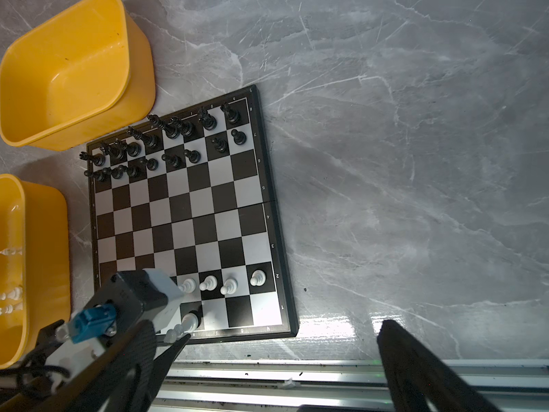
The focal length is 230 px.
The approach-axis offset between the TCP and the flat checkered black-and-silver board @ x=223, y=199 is 198 mm.
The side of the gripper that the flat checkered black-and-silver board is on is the left.
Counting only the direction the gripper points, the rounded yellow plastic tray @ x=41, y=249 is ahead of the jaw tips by 202 mm.
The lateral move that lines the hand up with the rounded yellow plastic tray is 312 mm left.
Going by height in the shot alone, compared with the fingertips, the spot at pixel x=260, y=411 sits lower.
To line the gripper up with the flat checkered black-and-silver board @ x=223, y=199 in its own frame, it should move 51 mm left and 44 mm down.
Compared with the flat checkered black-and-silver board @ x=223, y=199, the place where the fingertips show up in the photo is lower.
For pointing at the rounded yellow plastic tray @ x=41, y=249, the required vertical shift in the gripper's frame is down.
